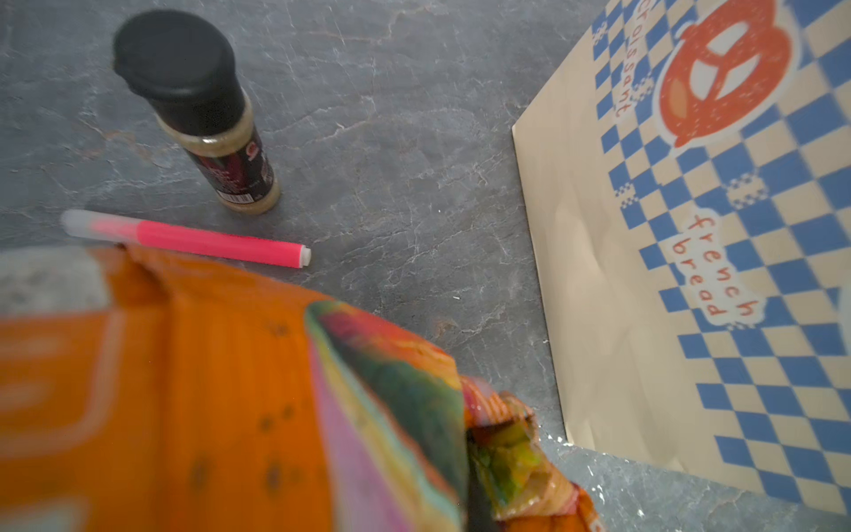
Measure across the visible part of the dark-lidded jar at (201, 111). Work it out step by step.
True span ≈ 4.0 cm
Edge pixels: (171, 136), (239, 81)
Span in pixels = sqrt((239 - 171)^2 + (136 - 81)^2) = 87 px
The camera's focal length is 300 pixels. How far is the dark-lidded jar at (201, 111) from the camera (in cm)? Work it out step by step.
Depth = focal length * true span / span in pixels = 300 * 4.0 / 87 = 13.8 cm
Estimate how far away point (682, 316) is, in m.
0.153
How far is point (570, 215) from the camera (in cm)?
21.9
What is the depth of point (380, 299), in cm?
22.2
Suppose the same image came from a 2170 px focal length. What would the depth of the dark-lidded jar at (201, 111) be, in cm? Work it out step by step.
Depth = focal length * true span / span in pixels = 2170 * 4.0 / 87 = 99.8 cm
